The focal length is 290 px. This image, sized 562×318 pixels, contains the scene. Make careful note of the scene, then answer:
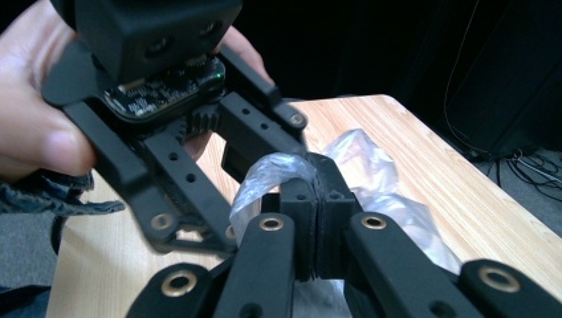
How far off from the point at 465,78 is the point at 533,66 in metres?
0.239

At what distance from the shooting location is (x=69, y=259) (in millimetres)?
291

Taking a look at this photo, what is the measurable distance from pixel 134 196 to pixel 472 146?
5.710ft

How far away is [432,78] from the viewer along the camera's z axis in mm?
1401

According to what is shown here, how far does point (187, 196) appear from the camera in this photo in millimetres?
86

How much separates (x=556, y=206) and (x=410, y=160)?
1500mm

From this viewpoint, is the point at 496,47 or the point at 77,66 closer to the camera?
the point at 77,66

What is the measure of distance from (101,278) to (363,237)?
0.982 ft

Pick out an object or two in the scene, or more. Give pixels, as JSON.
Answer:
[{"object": "bag", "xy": [285, 167]}]

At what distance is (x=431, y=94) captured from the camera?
145.3 centimetres

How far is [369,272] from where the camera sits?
7.1 cm

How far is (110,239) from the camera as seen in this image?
0.313 m

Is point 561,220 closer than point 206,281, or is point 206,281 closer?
point 206,281

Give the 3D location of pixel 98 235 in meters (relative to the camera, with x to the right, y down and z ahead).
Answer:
(-0.200, 0.084, 0.314)

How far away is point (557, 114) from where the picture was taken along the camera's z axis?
1442 mm

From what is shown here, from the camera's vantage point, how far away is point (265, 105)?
13.1cm

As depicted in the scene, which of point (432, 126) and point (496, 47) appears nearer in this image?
point (496, 47)

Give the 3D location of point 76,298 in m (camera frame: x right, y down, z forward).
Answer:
(-0.189, 0.130, 0.264)
